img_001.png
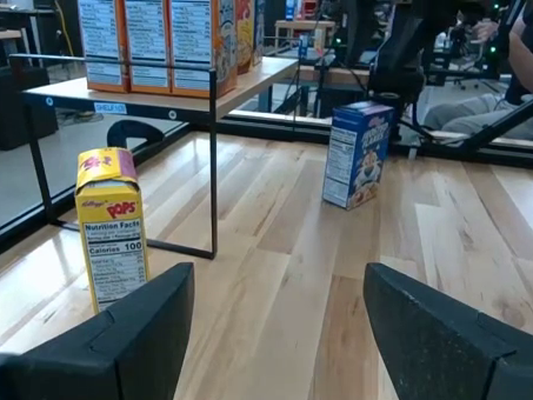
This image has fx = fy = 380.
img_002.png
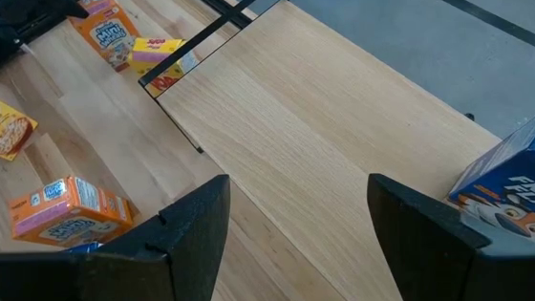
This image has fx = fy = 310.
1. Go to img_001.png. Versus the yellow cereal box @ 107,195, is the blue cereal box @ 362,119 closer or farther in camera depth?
farther
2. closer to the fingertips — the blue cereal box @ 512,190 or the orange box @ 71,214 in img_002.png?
the blue cereal box
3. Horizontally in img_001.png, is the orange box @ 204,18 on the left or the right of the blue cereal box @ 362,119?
left
